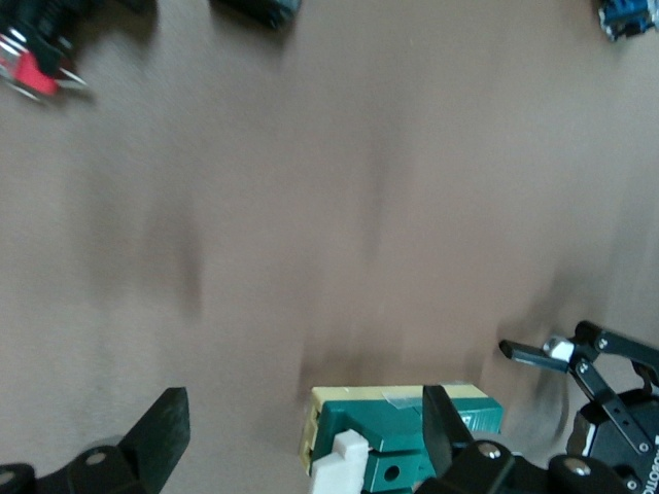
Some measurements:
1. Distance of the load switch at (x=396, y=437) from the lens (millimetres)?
That's 193 millimetres.
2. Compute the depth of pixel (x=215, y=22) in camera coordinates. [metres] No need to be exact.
0.17 metres.
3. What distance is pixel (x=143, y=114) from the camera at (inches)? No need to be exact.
7 inches or so.
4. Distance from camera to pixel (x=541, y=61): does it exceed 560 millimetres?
No.
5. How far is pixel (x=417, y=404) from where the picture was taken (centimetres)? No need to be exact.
About 22 centimetres.
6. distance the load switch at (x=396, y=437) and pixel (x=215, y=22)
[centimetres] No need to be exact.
approx 21 centimetres
